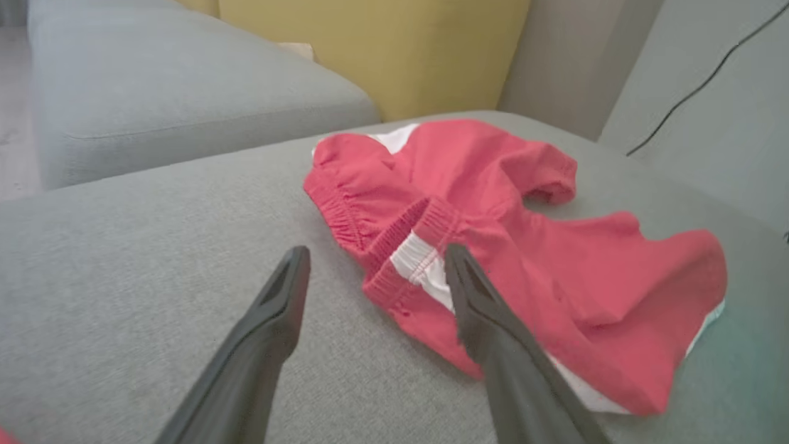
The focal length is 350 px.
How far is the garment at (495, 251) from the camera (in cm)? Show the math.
Physical size ≈ 27.3 cm
Endpoints: (314, 151), (684, 356)
Apparent size = sqrt((684 - 314)^2 + (356 - 151)^2) = 423 px
Depth = focal length * physical size / apparent size = 350 * 27.3 / 423 = 22.6 cm
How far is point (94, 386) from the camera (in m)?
0.148
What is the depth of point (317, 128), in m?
0.636
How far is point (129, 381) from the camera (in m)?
0.152
